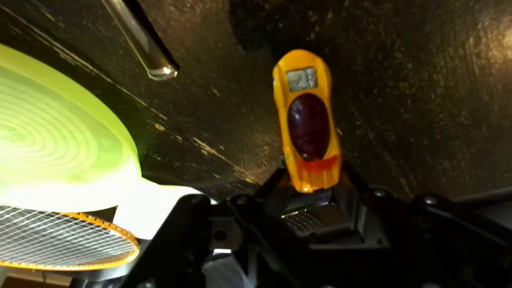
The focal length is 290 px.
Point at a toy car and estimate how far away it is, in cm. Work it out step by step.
Location: (307, 120)
Endpoints: (296, 49), (317, 189)
Span in the image = sqrt((317 - 296)^2 + (189 - 49)^2) = 142 px
Physical span ≈ 6.9 cm
Depth = focal length * physical span / span in the image = 290 * 6.9 / 142 = 14.1 cm
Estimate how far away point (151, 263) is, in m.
0.087
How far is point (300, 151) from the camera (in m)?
0.142
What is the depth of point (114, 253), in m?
0.415
